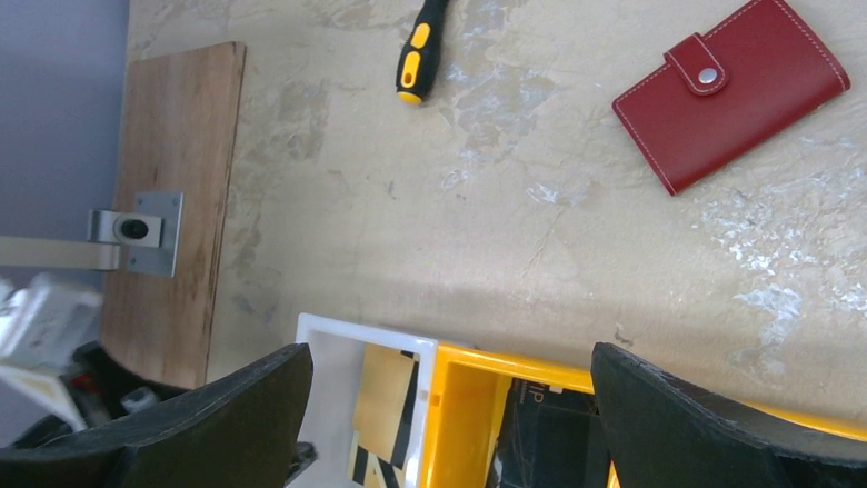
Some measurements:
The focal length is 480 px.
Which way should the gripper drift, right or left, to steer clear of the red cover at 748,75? Left.
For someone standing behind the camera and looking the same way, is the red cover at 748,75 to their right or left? Right.
